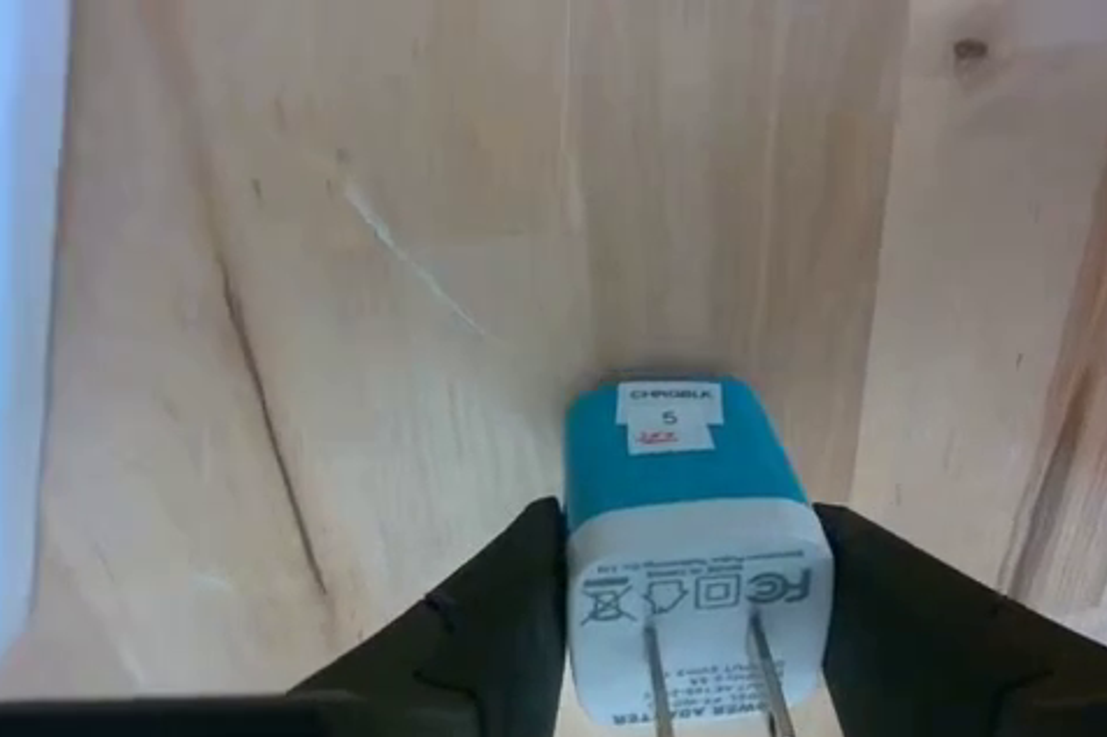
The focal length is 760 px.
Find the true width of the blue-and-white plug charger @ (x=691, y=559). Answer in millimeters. 32 mm
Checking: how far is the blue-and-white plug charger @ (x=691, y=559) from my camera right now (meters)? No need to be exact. 0.09 m
